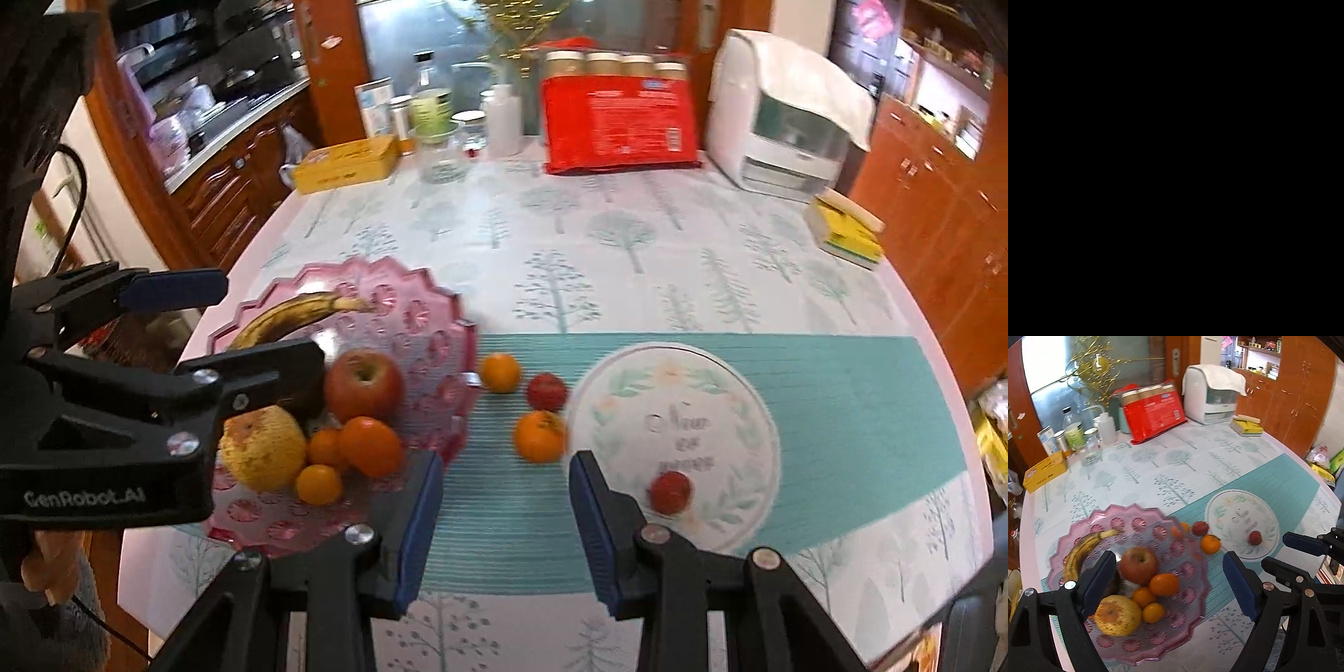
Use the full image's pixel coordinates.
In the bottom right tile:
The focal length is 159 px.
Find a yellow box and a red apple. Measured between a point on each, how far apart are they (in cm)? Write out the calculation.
Yellow box: at (1044, 476), depth ≈ 42.8 cm
Red apple: at (1139, 565), depth ≈ 23.7 cm
Offset in the image plane ≈ 44.2 cm
Depth offset = 42.8 - 23.7 = 19.1 cm
Straight-line distance = sqrt(offset in the image plane^2 + depth offset^2) = sqrt(44.2^2 + 19.1^2) = 48.2 cm
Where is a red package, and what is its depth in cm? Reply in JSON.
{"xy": [1154, 411], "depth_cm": 50.7}
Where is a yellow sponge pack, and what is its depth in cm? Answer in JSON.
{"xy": [1247, 427], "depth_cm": 57.7}
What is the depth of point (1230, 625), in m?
0.221
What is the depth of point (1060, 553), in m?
0.243
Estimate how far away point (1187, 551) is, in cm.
25.6
